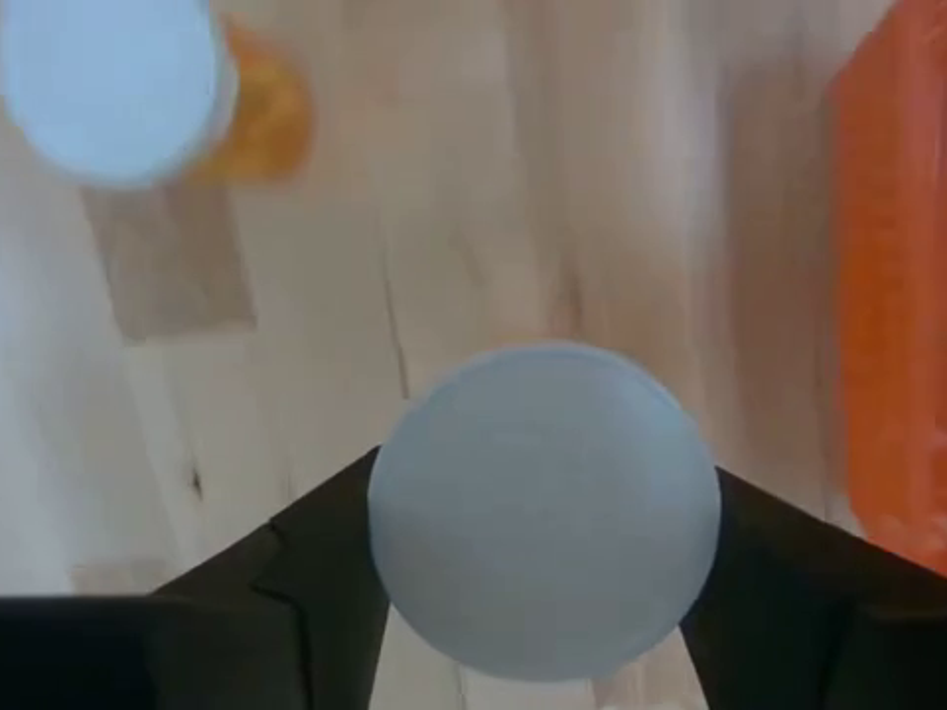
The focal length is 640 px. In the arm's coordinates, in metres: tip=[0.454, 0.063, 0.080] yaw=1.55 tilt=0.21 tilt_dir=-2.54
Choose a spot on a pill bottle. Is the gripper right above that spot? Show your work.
Pill bottle: pixel (543, 507)
Where the gripper would land: (525, 466)
Gap right in the picture ≈ 0.003 m
Gap up in the picture ≈ 0.007 m (measured in the arm's xy plane; from this camera angle, the point appears below the landing spot)
Picture right, in the arm's axes = (cos(yaw), sin(yaw)) = (cos(1.55), sin(1.55)) = (0.021, 1.000)
Picture up, in the arm's axes = (-sin(yaw), cos(yaw)) = (-1.000, 0.021)
Move = gap right × picture right + gap up × picture up = 0.003 × (0.021, 1.000) + 0.007 × (-1.000, 0.021) = (-0.007, 0.003) m
Target = tip + move = (0.454, 0.063) + (-0.007, 0.003) = (0.447, 0.066) m
Distance to move = √((-0.007)² + 0.003²) = 0.008 m
Lined up (within 0.02 m)? 0.008 < 0.02, so yes
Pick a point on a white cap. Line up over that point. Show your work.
White cap: pixel (543, 395)
Where the gripper would land: (525, 466)
Gap right in the picture ≈ 0.003 m
Gap up in the picture ≈ 0.020 m
Picture right, in the arm's axes = (cos(yaw), sin(yaw)) = (cos(1.55), sin(1.55)) = (0.021, 1.000)
Picture up, in the arm's axes = (-sin(yaw), cos(yaw)) = (-1.000, 0.021)
Move = gap right × picture right + gap up × picture up = 0.003 × (0.021, 1.000) + 0.020 × (-1.000, 0.021) = (-0.020, 0.003) m
Target = tip + move = (0.454, 0.063) + (-0.020, 0.003) = (0.434, 0.066) m
Distance to move = √((-0.020)² + 0.003²) = 0.02022 m
Already lined up (within 0.02 m)? 0.02022 ≥ 0.02, so no
